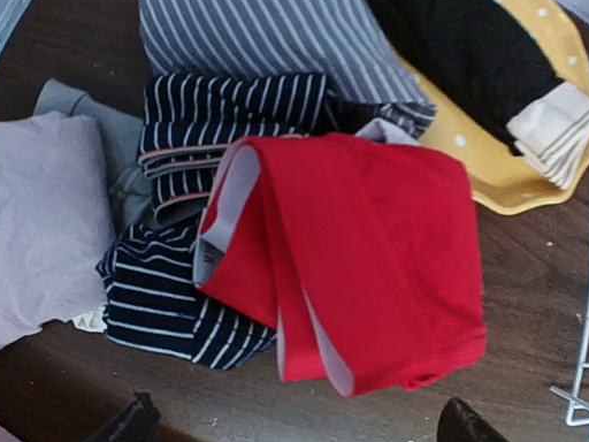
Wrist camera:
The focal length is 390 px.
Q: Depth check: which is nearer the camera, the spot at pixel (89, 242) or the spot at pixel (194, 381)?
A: spot at pixel (89, 242)
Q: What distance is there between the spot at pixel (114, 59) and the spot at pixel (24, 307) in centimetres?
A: 15.2
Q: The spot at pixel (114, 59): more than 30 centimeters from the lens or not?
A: no
